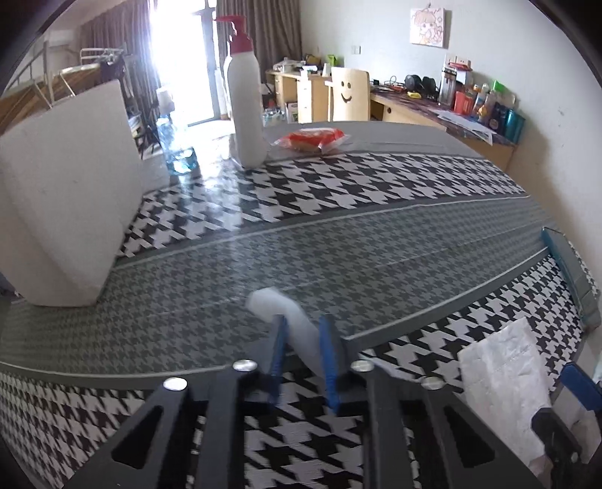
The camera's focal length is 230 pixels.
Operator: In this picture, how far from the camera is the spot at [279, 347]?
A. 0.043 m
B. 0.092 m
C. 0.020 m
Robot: B
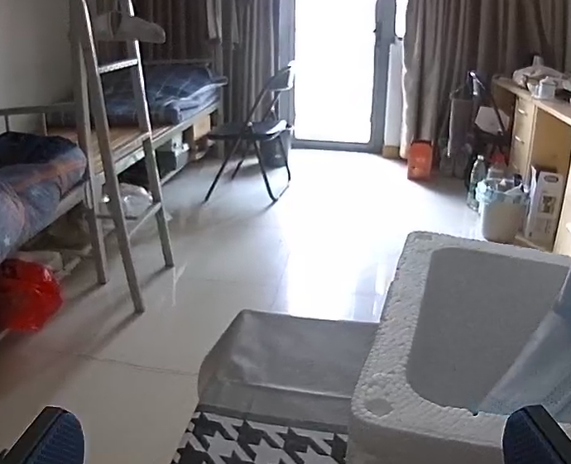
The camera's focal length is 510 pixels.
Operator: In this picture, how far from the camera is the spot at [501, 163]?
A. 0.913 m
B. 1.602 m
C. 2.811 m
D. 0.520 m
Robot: C
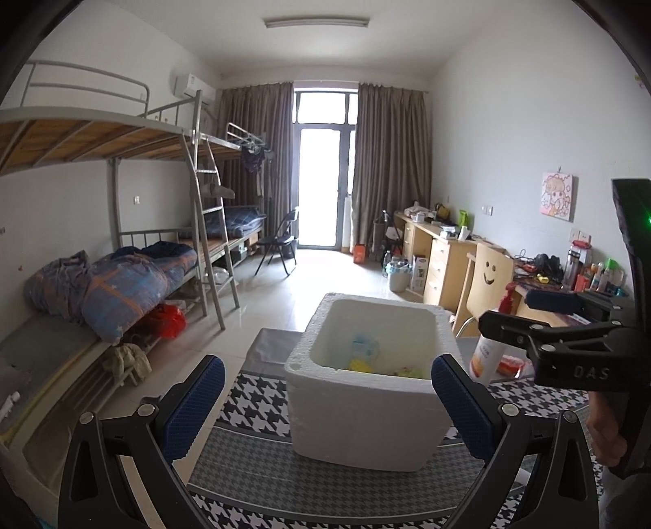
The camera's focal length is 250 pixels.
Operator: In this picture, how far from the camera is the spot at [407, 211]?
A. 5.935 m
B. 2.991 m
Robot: B
